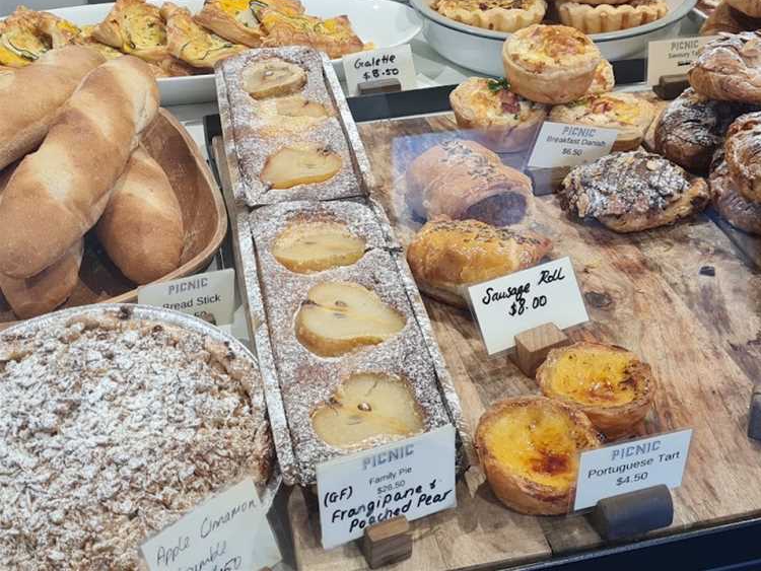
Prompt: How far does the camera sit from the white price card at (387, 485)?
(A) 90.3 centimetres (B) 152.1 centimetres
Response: (A) 90.3 centimetres

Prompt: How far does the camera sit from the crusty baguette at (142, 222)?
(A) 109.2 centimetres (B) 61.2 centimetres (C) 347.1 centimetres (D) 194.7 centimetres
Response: (A) 109.2 centimetres

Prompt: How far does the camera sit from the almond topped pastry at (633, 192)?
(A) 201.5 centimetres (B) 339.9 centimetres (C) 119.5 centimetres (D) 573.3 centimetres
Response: (C) 119.5 centimetres

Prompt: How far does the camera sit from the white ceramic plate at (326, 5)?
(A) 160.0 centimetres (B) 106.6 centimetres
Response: (A) 160.0 centimetres

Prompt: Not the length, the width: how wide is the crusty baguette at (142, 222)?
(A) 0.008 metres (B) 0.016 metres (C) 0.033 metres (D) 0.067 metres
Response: (D) 0.067 metres

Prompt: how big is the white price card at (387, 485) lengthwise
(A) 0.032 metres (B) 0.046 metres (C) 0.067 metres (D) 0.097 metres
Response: (D) 0.097 metres

